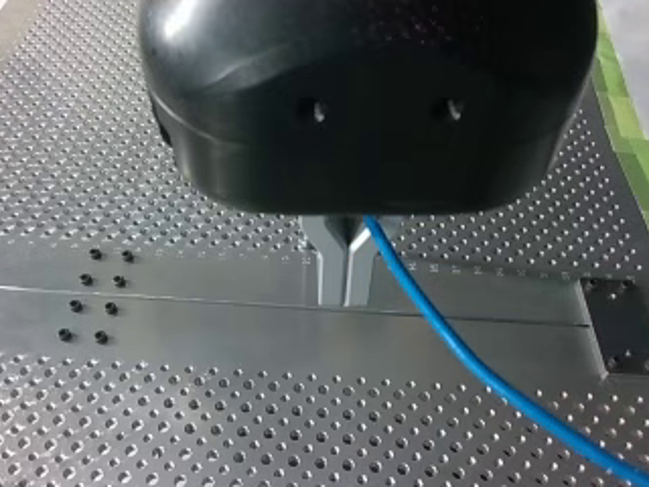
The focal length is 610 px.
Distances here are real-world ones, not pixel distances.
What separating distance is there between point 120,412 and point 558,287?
395 millimetres

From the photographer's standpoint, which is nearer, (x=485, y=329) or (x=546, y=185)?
(x=485, y=329)

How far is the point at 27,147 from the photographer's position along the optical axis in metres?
0.67

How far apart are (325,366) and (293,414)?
0.166ft

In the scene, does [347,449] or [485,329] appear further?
[485,329]

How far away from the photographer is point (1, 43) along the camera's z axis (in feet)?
2.62

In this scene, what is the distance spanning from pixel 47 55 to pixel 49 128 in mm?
153

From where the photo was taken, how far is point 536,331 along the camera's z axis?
1.760 ft

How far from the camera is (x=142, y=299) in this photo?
0.54m

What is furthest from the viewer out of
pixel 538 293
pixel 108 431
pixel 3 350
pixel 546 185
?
pixel 546 185

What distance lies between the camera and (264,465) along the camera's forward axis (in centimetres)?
44.3

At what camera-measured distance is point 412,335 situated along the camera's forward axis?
526mm

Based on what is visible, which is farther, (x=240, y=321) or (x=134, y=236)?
(x=134, y=236)

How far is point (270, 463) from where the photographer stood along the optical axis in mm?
445

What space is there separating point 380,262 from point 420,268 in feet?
0.12

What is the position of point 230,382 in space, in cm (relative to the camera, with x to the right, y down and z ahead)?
(-7.5, 11.1, 48.7)

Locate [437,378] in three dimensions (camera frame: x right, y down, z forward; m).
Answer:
(0.091, 0.109, 0.500)

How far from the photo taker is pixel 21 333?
50.6cm

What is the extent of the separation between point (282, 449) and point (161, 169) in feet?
1.10

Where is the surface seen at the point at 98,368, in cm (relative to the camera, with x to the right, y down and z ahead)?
(-18.3, 10.1, 48.9)

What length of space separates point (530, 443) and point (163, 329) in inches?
12.03

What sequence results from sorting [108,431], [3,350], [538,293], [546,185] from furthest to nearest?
[546,185], [538,293], [3,350], [108,431]

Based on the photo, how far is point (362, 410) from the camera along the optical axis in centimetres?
47.7
